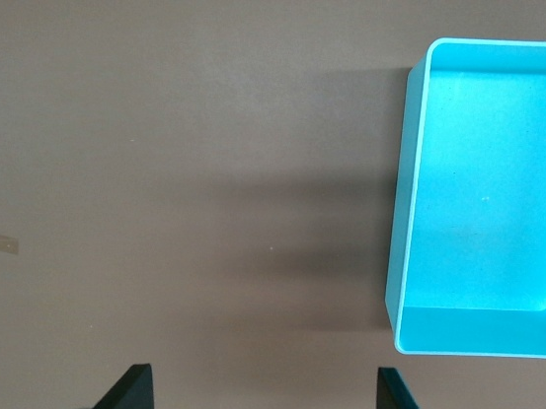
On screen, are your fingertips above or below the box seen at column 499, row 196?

below

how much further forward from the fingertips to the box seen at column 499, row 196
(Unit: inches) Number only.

12.6

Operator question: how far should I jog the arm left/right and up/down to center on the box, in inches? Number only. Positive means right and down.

[+10.6, -3.0]

